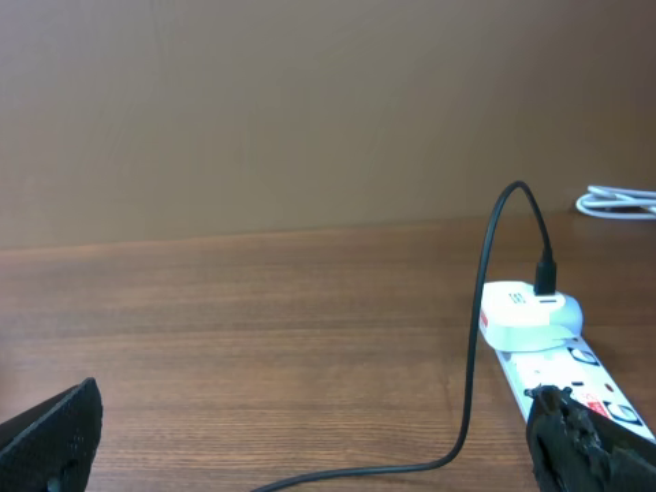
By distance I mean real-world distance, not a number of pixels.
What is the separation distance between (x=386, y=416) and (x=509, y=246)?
30.2 centimetres

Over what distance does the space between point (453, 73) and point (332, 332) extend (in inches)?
13.69

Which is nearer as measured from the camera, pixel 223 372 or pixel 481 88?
pixel 223 372

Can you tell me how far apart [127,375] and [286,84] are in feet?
1.231

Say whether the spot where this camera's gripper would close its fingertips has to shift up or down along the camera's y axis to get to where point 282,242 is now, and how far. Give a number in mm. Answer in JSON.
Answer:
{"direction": "up", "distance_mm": 39}

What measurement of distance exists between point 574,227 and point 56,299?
0.643m

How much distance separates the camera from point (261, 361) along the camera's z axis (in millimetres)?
386

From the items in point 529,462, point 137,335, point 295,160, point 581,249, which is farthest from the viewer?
point 295,160

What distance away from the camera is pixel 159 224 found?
0.637m

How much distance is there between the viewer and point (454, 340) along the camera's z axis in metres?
0.391

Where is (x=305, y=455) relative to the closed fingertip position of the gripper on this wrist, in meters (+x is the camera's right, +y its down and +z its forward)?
(-0.012, 0.106, 0.202)

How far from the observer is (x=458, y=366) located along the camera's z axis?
36.1cm

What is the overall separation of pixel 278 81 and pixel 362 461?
1.433 feet

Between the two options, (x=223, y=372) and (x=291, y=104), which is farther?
(x=291, y=104)

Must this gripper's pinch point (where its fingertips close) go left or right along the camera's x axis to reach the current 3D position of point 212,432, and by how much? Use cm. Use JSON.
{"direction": "left", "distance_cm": 8.1}

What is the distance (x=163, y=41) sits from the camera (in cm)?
52.7

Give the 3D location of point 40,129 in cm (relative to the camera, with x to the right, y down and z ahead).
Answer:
(-38.5, -15.6, 57.8)

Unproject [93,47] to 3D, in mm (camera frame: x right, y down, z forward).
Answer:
(-288, -244, 531)

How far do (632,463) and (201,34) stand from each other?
0.572m

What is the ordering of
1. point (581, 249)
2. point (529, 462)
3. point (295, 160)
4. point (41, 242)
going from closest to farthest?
point (529, 462), point (581, 249), point (295, 160), point (41, 242)

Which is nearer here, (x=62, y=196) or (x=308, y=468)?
(x=308, y=468)

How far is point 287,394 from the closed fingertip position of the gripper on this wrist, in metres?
0.268

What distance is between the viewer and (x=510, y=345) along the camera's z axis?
0.327m

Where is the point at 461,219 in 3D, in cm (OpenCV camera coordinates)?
(18.4, -3.7, 62.0)

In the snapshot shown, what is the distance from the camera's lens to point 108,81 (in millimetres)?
549

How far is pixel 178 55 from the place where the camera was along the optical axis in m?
0.533

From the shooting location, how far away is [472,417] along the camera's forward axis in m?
0.315
